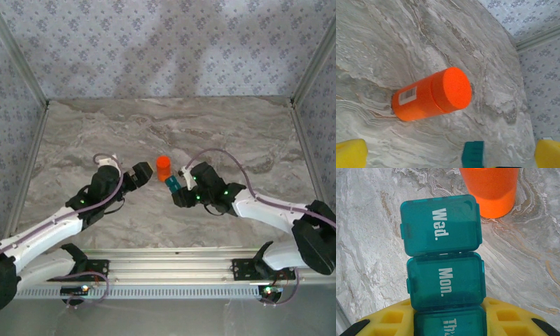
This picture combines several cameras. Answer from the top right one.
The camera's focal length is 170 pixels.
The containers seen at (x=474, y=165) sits 17 cm from the camera.
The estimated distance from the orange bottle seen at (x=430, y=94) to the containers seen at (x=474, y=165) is 9 cm.
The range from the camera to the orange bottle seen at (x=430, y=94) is 19 cm.
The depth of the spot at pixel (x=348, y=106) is 21 cm.
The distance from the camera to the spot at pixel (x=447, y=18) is 42 cm.
